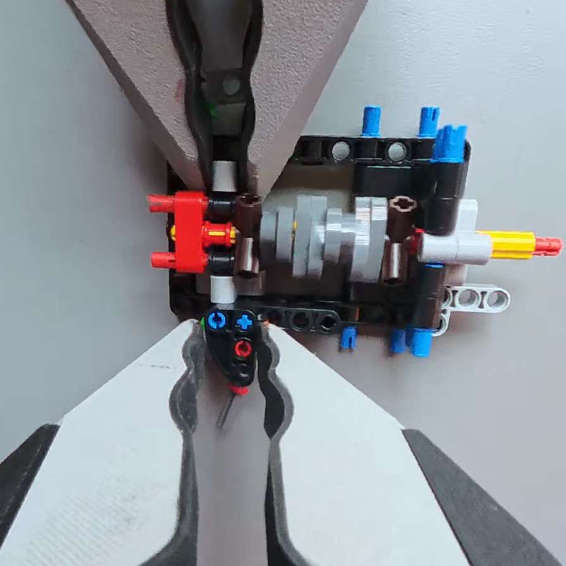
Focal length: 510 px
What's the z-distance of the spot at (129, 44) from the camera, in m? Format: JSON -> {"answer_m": 0.120}
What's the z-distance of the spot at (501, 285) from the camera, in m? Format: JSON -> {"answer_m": 0.173}
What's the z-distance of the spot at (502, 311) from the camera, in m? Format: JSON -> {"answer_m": 0.174}
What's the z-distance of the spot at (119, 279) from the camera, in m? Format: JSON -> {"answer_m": 0.179}
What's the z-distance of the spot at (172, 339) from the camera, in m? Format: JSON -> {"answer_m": 0.121}
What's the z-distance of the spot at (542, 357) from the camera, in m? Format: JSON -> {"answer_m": 0.174}
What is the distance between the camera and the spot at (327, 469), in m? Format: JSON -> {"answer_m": 0.082}
